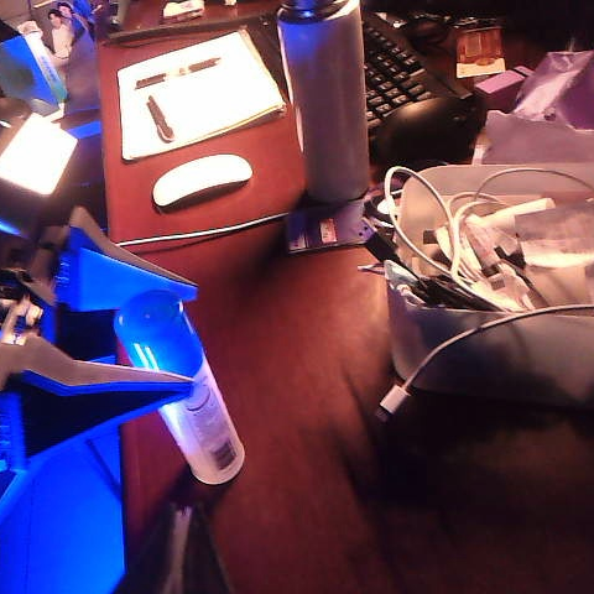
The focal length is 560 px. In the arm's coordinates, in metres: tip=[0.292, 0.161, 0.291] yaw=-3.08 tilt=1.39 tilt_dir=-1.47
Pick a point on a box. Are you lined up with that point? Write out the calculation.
Box: pixel (557, 359)
Going straight down, the gripper lands: below the image
Gap right in the image ≈ 0.155 m
Gap up in the image ≈ 0.180 m
Image right, in the arm's axes = (cos(yaw), sin(yaw)) = (cos(-3.08), sin(-3.08)) = (-0.998, -0.062)
Image up, in the arm's axes = (-sin(yaw), cos(yaw)) = (0.062, -0.998)
Move = gap right × image right + gap up × image up = 0.155 × (-0.998, -0.062) + 0.180 × (0.062, -0.998) = (-0.144, -0.189) m
Goal = tip + move = (0.292, 0.161) + (-0.144, -0.189) = (0.148, -0.028) m
Length of the move = √((-0.144)² + (-0.189)²) = 0.238 m
Lined up (within 0.02 m)? 0.238 ≥ 0.02, so no
